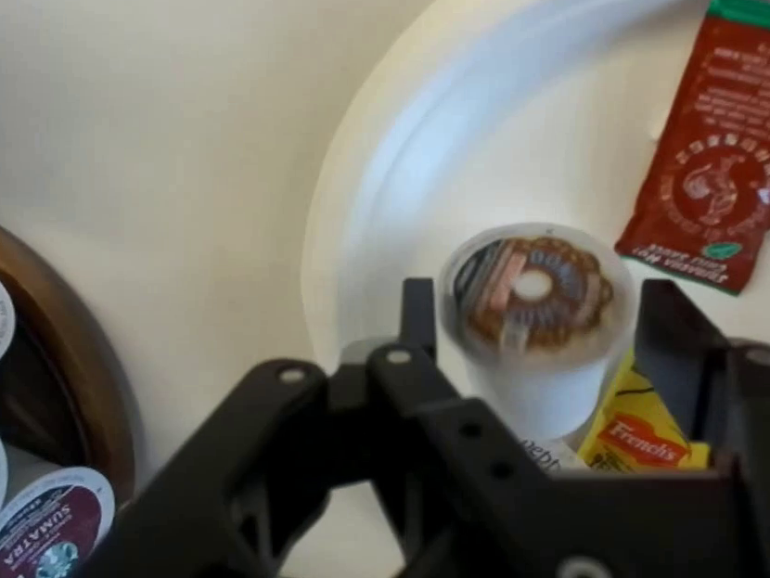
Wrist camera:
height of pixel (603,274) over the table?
4.5 centimeters

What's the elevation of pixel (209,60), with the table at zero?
0.0 centimeters

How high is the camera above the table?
20.6 centimeters

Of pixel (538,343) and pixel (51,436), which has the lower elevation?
Pixel (51,436)

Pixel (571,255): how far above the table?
4.3 centimeters

